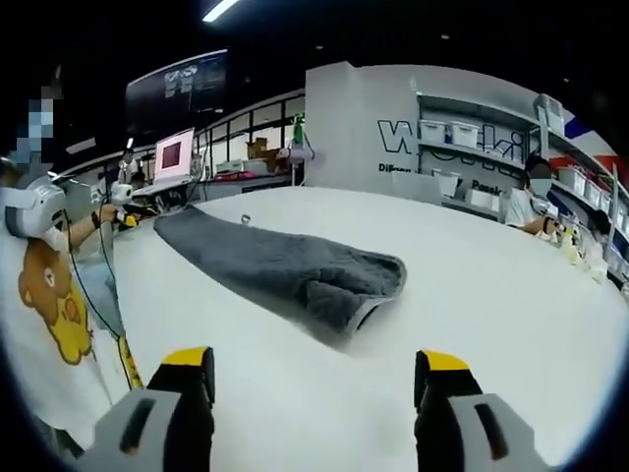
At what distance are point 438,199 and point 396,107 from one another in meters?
1.608

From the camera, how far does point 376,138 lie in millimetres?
2390

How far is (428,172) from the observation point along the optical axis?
2.194 metres

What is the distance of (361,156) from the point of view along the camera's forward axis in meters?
2.588

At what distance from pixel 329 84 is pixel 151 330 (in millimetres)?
3298

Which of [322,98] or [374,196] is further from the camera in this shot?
[322,98]

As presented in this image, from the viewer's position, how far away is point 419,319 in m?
0.205

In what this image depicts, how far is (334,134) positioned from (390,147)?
810mm

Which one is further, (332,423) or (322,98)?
(322,98)

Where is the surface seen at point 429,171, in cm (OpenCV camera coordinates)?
(142.6, -101.1, 217.8)

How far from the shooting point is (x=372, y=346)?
174 millimetres

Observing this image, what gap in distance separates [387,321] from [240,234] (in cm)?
33.5

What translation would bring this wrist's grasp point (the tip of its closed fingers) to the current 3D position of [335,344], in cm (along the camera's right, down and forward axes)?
(0.7, 3.0, 5.1)

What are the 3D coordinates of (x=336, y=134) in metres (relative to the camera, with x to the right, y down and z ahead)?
(0.288, -1.666, 2.581)

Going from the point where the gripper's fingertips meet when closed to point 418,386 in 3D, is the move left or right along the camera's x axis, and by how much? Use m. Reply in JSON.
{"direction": "right", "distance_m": 0.037}

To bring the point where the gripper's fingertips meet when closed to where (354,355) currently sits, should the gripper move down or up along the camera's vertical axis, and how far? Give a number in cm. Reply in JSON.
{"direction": "down", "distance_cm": 3.6}

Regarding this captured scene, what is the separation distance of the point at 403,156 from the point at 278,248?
2616mm

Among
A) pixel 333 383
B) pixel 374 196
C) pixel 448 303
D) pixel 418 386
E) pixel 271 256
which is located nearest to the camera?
pixel 418 386

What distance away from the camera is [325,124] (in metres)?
2.576

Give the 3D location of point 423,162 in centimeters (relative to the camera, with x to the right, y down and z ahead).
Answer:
(134.3, -112.5, 218.3)

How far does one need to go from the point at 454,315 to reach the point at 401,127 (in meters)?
2.757

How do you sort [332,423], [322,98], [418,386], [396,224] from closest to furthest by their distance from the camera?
[418,386]
[332,423]
[396,224]
[322,98]

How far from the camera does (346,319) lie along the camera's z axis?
16.9cm

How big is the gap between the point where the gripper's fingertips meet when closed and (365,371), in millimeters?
57

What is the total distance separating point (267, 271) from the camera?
0.788 ft

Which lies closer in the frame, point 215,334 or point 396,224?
point 215,334

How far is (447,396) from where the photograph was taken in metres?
0.052
